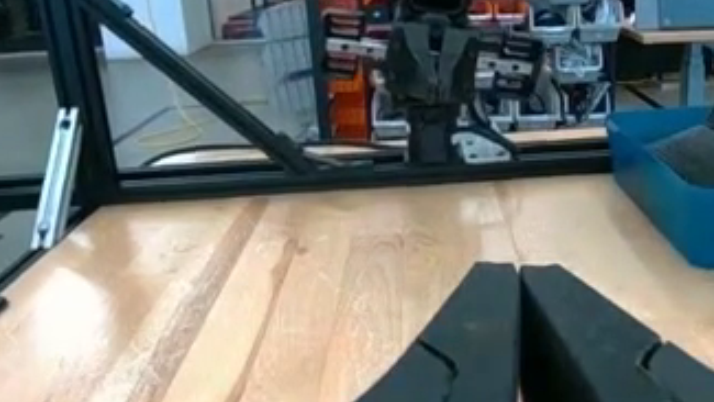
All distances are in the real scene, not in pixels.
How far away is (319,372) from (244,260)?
195 mm

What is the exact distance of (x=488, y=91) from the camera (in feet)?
1.982

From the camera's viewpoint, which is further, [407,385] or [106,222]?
[106,222]

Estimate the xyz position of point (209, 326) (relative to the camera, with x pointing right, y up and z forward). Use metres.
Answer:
(-0.101, -0.087, 0.520)

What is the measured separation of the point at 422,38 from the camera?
0.553 m

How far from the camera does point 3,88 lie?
4083 mm

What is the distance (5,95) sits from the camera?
404.5cm

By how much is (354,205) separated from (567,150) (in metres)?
0.249

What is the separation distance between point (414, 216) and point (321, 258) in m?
0.111

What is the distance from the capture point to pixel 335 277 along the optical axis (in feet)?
1.873

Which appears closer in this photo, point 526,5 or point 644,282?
point 644,282

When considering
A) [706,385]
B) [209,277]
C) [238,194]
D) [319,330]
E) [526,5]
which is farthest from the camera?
[526,5]

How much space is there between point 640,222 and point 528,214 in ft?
0.334

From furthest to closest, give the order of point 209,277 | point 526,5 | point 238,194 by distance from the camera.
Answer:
point 526,5 > point 238,194 > point 209,277

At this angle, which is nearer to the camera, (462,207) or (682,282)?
(682,282)

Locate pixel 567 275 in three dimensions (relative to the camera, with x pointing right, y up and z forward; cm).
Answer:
(2.9, -1.0, 9.6)

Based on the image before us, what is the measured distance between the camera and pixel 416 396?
0.212 feet

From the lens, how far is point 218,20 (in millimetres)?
4895

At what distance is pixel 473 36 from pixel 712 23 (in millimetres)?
1986

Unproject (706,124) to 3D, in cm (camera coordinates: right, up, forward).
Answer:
(32.6, 7.1, 62.6)

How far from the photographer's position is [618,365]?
68mm

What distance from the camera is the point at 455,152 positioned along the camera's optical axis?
0.771 metres

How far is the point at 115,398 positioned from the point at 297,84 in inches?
101.13
